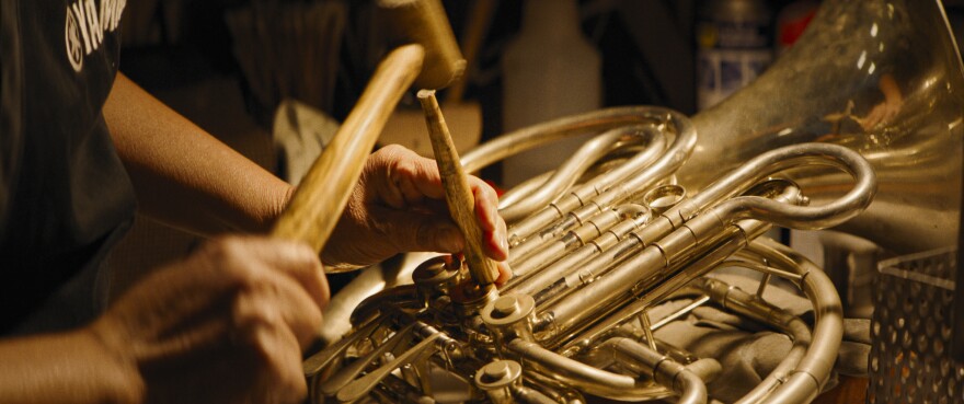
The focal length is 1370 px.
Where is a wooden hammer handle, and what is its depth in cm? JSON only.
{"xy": [348, 153], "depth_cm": 77.7}
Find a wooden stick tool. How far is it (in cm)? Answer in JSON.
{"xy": [458, 191], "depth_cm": 87.0}
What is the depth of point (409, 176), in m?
0.934
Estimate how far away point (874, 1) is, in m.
1.071
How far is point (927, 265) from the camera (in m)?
0.826
